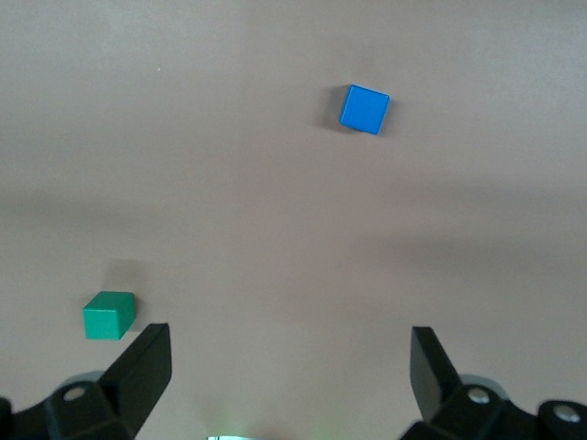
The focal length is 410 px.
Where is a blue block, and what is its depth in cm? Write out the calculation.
Location: (365, 106)
Endpoints: (344, 103), (384, 116)
Span in pixels = sqrt((384 - 344)^2 + (116 - 103)^2) = 42 px
Real span: about 5.2 cm
Depth = focal length * real span / span in pixels = 410 * 5.2 / 42 = 50.8 cm
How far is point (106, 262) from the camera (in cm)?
59.5
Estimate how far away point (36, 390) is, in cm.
64.7
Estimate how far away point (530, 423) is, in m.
0.100
